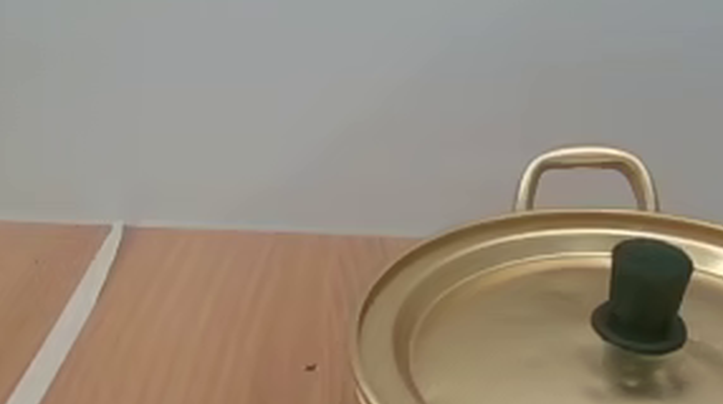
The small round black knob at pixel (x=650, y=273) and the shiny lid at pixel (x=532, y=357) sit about 4.1 cm from each other.
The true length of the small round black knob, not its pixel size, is 3.2 cm.
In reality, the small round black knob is 2.0 cm wide.
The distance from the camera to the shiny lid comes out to 28.0 cm.
